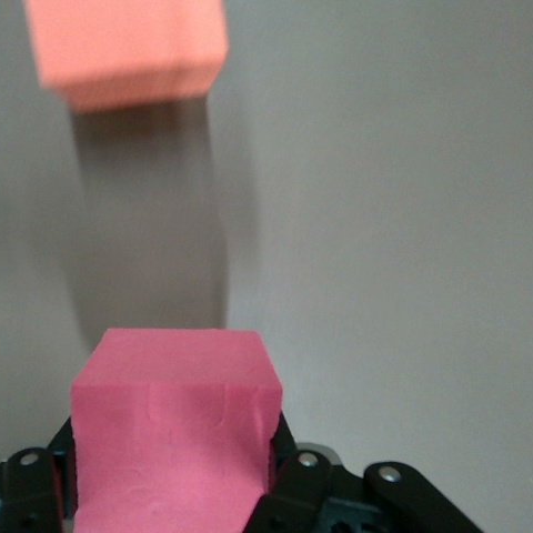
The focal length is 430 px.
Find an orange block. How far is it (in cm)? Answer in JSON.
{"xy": [108, 54], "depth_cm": 13.5}
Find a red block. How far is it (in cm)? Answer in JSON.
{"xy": [177, 408], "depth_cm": 11.9}
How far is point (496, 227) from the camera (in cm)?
22.1
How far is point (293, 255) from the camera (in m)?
0.215
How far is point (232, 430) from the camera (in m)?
0.121
